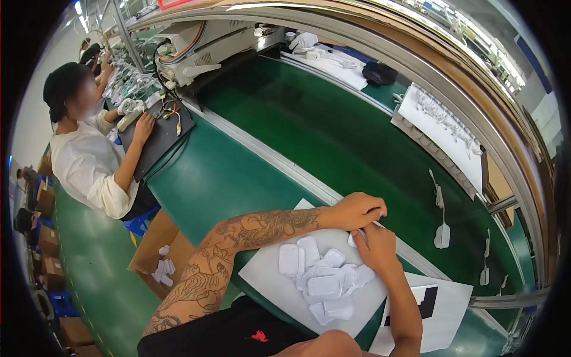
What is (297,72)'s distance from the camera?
866mm

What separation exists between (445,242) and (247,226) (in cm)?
57.5

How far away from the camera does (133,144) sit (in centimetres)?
45.9

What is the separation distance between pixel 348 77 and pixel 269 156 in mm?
524

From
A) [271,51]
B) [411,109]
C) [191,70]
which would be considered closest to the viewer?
[191,70]

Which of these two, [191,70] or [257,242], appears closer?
[257,242]

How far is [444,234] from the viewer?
394 mm

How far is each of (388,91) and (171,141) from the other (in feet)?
3.02

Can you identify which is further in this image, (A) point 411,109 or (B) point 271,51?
(B) point 271,51

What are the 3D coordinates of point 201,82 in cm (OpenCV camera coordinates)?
(-31.6, -37.9, 52.4)

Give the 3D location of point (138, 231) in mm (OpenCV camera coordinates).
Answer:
(-907, 268, 795)

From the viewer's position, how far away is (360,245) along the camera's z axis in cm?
37.9

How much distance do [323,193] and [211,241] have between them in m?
0.29

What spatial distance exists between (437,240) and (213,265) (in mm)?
603

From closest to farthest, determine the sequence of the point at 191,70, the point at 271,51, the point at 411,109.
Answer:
the point at 191,70 < the point at 411,109 < the point at 271,51

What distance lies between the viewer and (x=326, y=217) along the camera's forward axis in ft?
1.24

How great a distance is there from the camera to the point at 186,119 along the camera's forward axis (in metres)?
0.55

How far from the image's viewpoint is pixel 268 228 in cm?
36.6

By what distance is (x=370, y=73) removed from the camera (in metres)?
0.63

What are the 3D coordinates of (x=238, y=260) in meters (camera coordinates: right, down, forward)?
(-0.120, 0.174, 0.397)

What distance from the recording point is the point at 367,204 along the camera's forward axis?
37.3cm

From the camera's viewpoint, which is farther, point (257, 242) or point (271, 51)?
point (271, 51)

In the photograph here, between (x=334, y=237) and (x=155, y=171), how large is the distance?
0.57m
